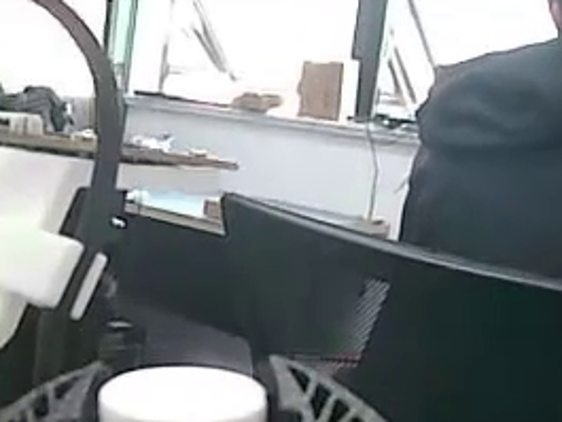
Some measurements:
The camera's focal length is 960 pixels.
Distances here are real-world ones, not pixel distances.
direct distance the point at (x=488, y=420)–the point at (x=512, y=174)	22.4 centimeters
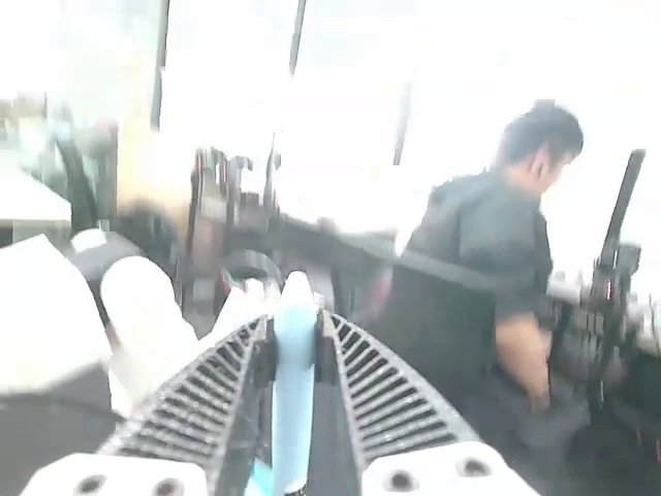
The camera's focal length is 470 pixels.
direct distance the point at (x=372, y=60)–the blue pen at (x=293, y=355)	293.6 centimeters
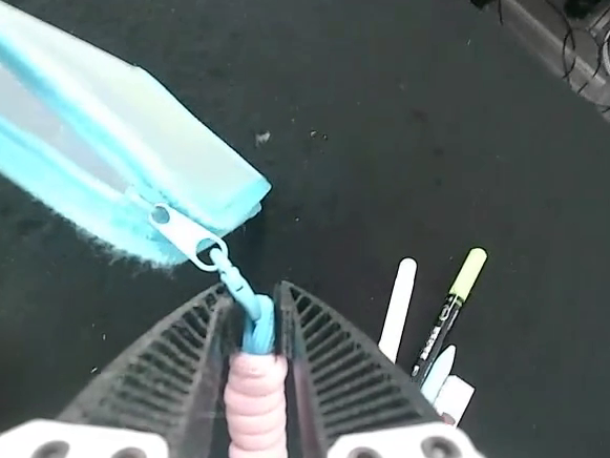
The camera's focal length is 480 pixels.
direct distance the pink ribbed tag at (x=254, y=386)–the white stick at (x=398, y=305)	21.4 centimeters
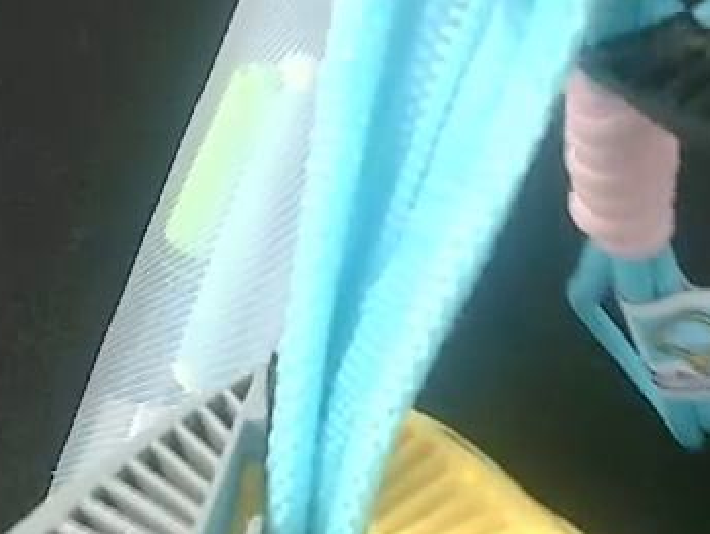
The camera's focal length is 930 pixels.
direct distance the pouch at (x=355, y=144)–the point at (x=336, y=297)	1.9 centimeters
